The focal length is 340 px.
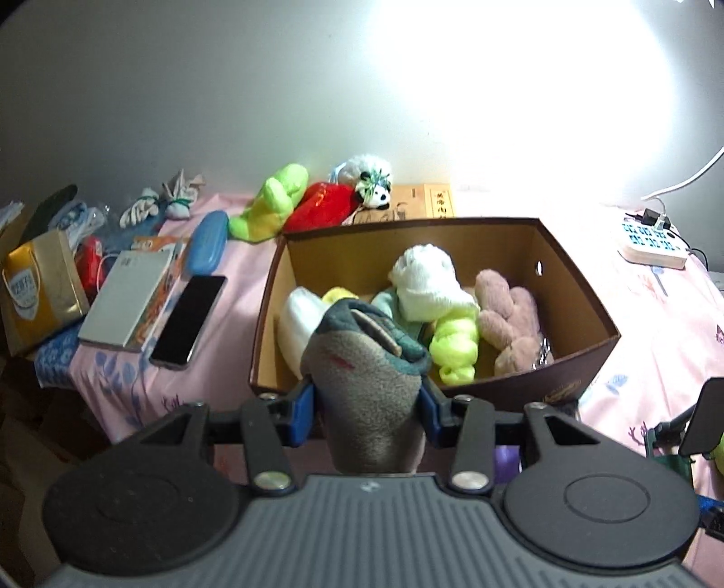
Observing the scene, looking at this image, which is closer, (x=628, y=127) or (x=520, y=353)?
(x=520, y=353)

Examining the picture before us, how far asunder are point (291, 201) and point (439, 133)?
1.024 ft

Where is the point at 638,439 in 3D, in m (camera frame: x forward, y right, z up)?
(0.270, 0.300, -0.157)

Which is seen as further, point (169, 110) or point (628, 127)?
point (169, 110)

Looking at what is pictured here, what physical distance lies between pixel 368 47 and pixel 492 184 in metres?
0.373

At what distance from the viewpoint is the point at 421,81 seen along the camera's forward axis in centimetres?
51.9

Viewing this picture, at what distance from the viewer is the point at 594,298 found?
0.934 feet

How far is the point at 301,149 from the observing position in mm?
637

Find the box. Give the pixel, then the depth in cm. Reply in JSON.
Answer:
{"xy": [583, 362], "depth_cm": 24.8}

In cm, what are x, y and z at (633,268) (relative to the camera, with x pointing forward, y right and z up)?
(47.4, 46.8, 5.8)

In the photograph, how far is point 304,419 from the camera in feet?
0.350

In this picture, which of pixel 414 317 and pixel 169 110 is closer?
pixel 414 317

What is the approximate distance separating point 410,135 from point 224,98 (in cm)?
39.6

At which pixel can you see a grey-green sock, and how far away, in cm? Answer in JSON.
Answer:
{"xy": [369, 379], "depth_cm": 11.5}

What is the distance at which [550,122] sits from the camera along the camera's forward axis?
0.531 m

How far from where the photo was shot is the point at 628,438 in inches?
10.84

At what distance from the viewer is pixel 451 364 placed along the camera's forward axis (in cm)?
32.9

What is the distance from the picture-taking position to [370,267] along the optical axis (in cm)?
42.9

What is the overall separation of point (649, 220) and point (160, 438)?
0.824 m
